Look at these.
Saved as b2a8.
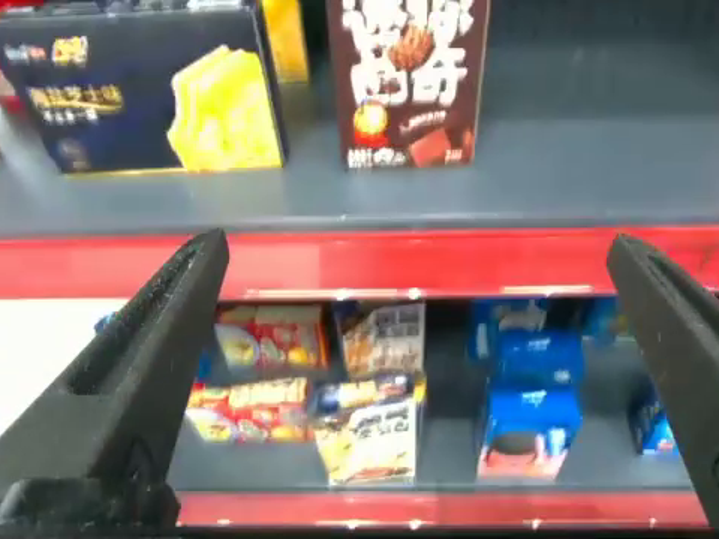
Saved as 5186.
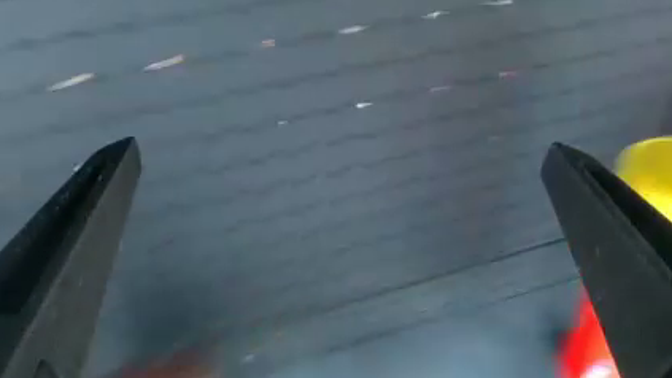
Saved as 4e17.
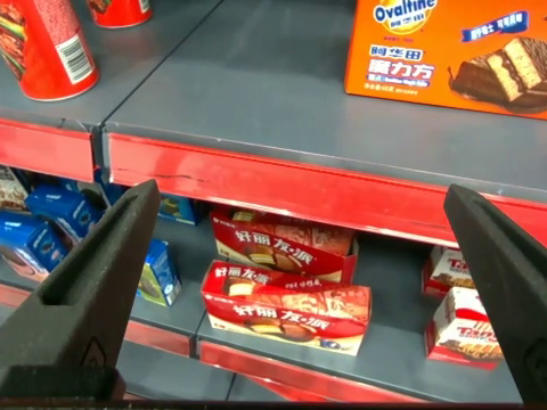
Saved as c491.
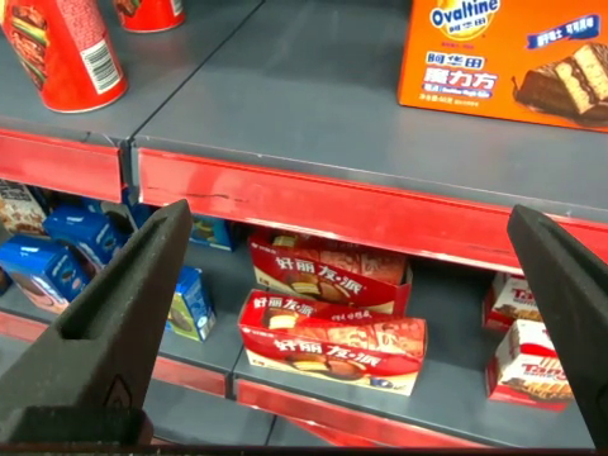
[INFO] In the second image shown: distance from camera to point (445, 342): 45 cm
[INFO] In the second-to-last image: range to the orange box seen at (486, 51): 27 cm
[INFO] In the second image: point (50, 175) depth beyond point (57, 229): 19 cm
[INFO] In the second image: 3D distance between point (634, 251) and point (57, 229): 10 cm
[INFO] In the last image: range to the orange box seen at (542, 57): 26 cm
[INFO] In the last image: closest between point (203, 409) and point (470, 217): Point (470, 217)
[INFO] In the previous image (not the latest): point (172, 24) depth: 44 cm
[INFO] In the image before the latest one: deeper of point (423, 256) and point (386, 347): Point (423, 256)
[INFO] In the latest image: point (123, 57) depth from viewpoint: 41 cm
